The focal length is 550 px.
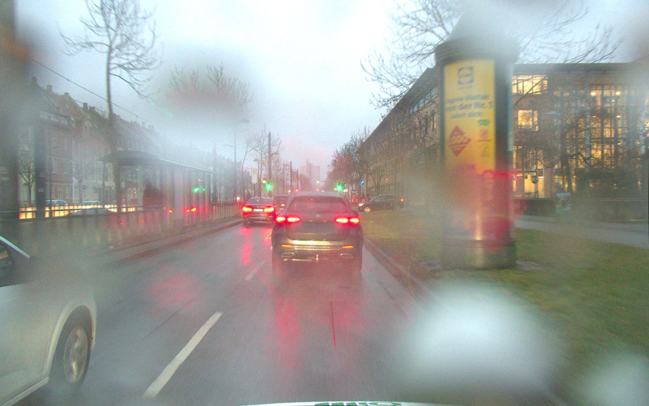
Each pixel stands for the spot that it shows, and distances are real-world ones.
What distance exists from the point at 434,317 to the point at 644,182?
29.3 metres

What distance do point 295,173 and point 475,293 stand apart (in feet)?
13.8

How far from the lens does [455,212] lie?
11.0m

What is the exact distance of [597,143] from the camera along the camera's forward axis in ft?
121

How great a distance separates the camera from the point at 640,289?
7.51 metres

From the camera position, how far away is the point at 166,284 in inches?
379

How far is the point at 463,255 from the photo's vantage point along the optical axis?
10809 millimetres

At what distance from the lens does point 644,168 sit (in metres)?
30.9

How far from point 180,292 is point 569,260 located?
7419 millimetres

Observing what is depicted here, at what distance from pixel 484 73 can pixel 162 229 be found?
11485mm

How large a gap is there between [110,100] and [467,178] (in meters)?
10.5

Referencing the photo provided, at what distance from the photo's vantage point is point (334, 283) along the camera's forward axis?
1016cm

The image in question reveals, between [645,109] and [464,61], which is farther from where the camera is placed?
[645,109]

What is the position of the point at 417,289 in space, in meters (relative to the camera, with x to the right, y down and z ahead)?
(1.47, 1.43, 9.18)

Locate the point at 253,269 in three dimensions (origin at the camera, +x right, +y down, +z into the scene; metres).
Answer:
(-1.42, 1.23, 10.12)

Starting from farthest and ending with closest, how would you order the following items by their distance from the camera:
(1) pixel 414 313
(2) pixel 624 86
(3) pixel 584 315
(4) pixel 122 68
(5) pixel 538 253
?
(2) pixel 624 86, (4) pixel 122 68, (5) pixel 538 253, (1) pixel 414 313, (3) pixel 584 315

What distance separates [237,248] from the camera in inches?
390

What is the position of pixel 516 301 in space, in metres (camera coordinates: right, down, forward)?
(2.43, 1.26, 7.10)

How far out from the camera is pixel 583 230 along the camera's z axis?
58.9 feet

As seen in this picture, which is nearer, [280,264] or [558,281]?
[558,281]

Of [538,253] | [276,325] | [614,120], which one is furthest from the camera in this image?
[614,120]

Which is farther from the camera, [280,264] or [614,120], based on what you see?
[614,120]

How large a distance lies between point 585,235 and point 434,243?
164 inches
